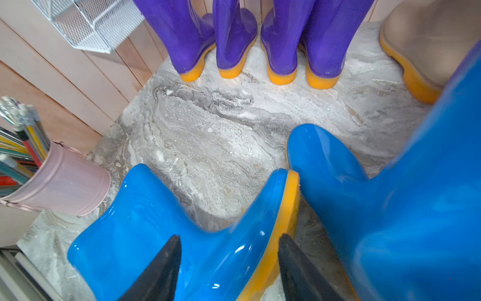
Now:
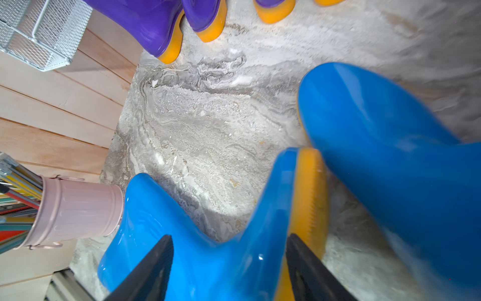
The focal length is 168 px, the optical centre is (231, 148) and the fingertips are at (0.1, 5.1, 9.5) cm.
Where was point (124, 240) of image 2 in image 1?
[109, 224]
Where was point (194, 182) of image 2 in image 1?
[191, 183]
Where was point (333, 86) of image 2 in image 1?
[314, 138]
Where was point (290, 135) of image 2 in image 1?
[277, 165]
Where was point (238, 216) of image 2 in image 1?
[225, 217]
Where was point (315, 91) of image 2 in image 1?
[301, 140]
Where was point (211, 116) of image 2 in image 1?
[217, 134]
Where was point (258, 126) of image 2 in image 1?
[254, 152]
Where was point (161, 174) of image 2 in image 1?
[159, 170]
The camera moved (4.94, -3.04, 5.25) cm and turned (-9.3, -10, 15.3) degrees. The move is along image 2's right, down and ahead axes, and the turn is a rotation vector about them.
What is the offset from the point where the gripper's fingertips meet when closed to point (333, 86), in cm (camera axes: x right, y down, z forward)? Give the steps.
Match in image 1: (314, 138)
Lens distortion: small, but non-square pixels can throw off triangulation
Depth by eye ≈ 13.9 cm
Right of the camera ≈ 8.5 cm
Down from the camera ≈ -4.8 cm
Offset = (right, down, depth) − fingertips = (8.5, -4.8, 13.9) − (0.1, 5.1, 9.5) = (8.4, -9.9, 4.4) cm
Between the fingers? no
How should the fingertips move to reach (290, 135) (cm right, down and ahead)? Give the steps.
Match in image 1: (277, 165)
Lens distortion: small
Without the rotation = (277, 165) rotated by (9.3, 10, -15.3) degrees = (310, 120)
Disparity in x = 310 − 290 = 20 px
Pixels from centre = 310 − 231 = 79 px
Depth = (focal length × move right − pixels from centre × move ahead) / disparity = (168 × 4.94 − 79 × 5.25) / 20 = (829.92 − 414.75) / 20 = 415.17 / 20 = 20.8 cm
Right of the camera = (x − centre x) × depth / focal length = (290 − 231) × 20.8 / 168 = 7.3 cm
Down from the camera = (y − centre y) × depth / focal length = (135 − 148) × 20.8 / 168 = -1.6 cm
Offset = (right, down, depth) − fingertips = (7.3, -1.6, 20.8) − (0.1, 5.1, 9.5) = (7.2, -6.7, 11.3) cm
Between the fingers? no
